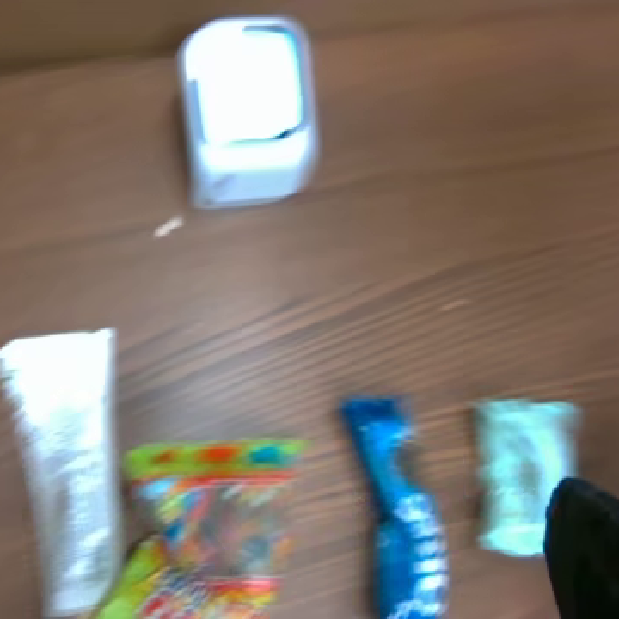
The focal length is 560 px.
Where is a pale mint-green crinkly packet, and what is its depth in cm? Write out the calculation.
Position in the image: (527, 429)
Edges: (527, 401), (527, 556)
Size in the image = 556 - 401 = 155 px
Actual size ≈ 11.9 cm
Distance from the camera = focal length · actual size / size in the image = 560 · 11.9 / 155 = 43.0 cm
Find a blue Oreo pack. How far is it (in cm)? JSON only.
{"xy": [408, 559], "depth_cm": 39.7}
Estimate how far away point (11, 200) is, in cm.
46.2
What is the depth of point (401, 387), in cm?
47.3
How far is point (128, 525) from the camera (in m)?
0.411
